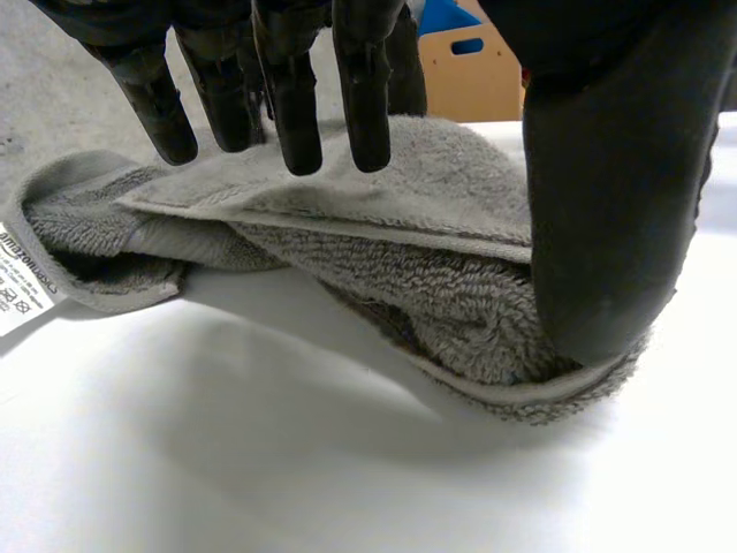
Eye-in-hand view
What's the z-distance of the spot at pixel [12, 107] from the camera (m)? 0.580 m
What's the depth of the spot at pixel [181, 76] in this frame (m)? 0.750 m
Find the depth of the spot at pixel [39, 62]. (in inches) 23.4 in
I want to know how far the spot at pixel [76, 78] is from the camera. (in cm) 63.1 cm
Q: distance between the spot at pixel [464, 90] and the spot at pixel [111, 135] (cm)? 89.8 cm
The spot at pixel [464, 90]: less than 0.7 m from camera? no
